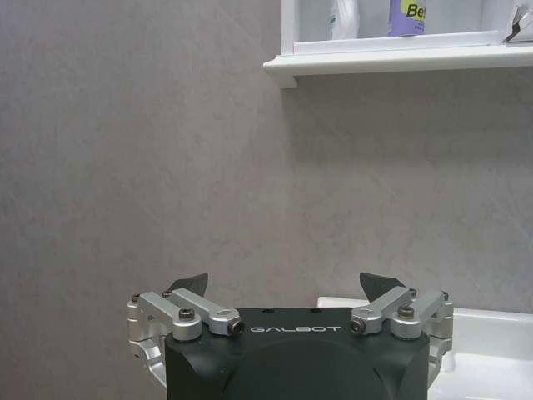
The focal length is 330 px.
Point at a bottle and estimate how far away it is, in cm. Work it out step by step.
Pixel: (405, 12)
Edges: (389, 18), (425, 18)
Apparent size = 425 − 389 = 36 px
Real size ≈ 4.9 cm
Distance from the camera = focal length × real size / apparent size = 330 × 4.9 / 36 = 44.9 cm
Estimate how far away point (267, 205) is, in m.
0.589
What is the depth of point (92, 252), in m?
0.646
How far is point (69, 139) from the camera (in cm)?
61.2
